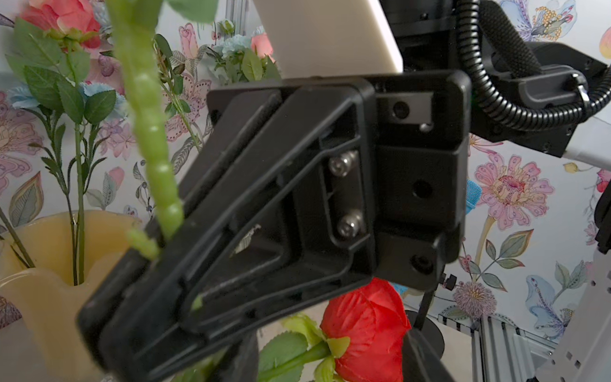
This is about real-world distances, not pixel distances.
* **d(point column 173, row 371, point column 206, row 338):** 0.009 meters
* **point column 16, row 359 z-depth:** 0.496 meters
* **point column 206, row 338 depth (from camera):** 0.077 meters
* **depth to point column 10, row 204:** 0.498 meters
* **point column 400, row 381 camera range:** 0.202 meters
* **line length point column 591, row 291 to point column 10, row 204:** 0.768 meters
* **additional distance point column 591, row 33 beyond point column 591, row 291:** 0.162 meters
